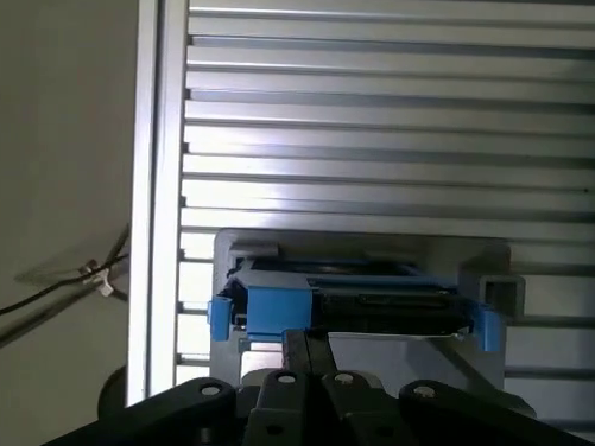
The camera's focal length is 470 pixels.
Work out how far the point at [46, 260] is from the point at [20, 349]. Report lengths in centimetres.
23.4 centimetres
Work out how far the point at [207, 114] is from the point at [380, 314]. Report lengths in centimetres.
21.0 centimetres
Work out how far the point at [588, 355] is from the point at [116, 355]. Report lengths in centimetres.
104.9 centimetres
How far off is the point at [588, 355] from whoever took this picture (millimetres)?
362 millimetres
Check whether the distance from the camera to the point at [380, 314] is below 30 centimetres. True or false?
true
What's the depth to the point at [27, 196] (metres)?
1.112 metres
